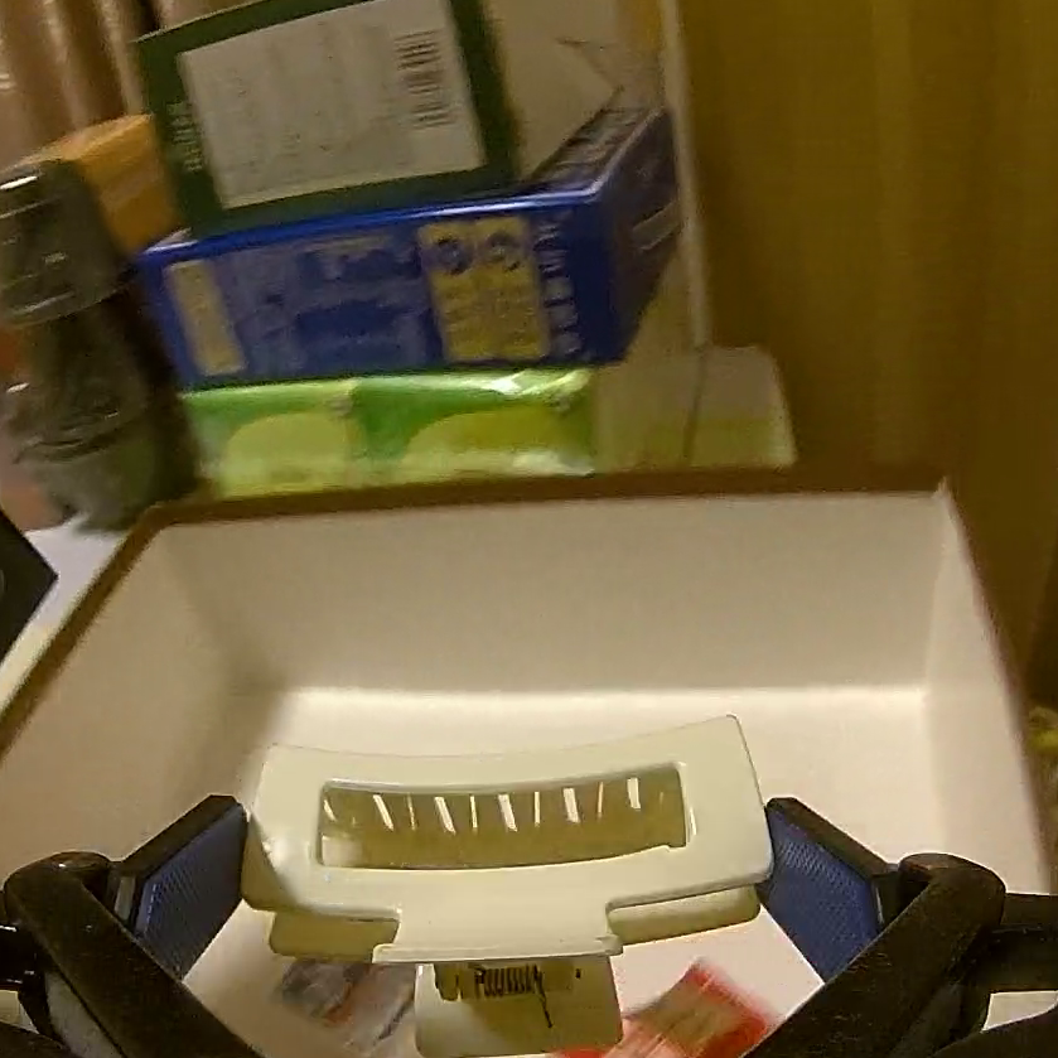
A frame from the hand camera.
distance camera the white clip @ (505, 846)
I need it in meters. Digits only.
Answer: 0.136
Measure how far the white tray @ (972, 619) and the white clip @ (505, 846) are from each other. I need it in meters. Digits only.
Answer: 0.222
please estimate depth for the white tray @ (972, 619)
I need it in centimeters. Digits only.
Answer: 29.0
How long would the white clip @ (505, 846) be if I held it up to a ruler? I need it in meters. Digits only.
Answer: 0.075
